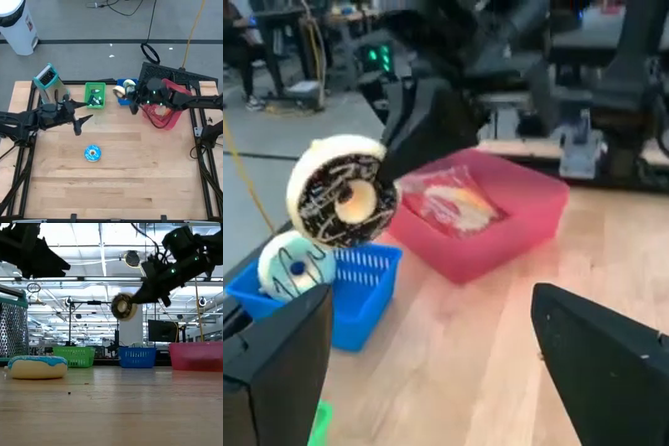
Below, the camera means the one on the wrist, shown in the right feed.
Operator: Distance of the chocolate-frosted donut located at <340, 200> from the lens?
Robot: 279 mm
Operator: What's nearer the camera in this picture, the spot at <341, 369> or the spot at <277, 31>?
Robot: The spot at <341, 369>
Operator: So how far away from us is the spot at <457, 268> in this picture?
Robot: 441 mm
